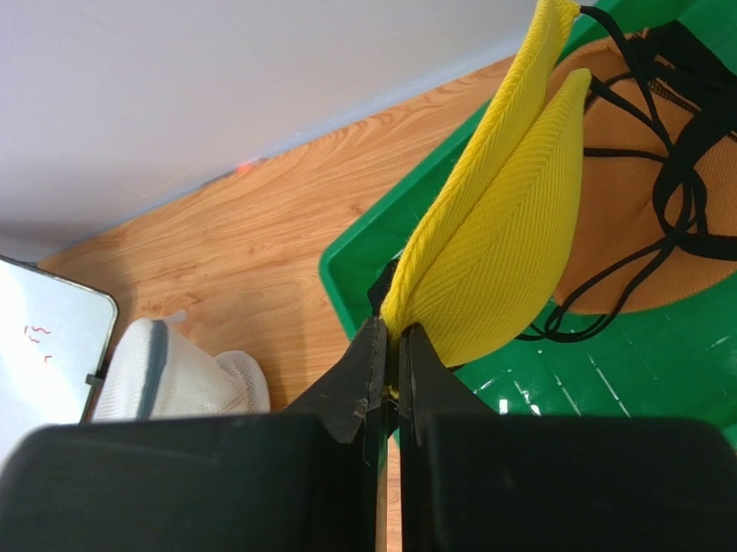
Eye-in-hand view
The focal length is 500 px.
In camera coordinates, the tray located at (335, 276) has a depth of 15.5 inches.
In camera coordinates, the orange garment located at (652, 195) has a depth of 10.9 inches.
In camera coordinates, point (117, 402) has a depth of 18.1 inches.
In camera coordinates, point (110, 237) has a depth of 29.2 inches.
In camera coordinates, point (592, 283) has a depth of 11.5 inches.
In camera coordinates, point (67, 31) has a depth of 14.1 inches.
